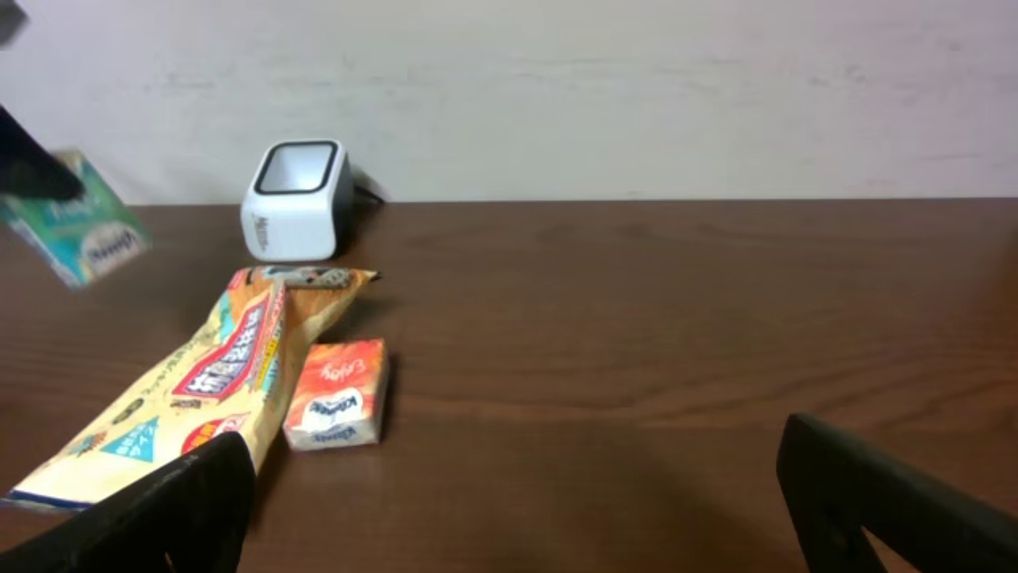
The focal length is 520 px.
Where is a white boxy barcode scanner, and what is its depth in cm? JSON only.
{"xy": [295, 207], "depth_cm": 47.4}
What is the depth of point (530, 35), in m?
0.519
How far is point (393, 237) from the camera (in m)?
0.541
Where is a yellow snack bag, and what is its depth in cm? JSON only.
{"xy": [217, 389], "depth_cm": 30.1}
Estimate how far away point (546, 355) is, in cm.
36.8
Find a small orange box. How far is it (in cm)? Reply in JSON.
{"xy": [334, 419], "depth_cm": 28.8}
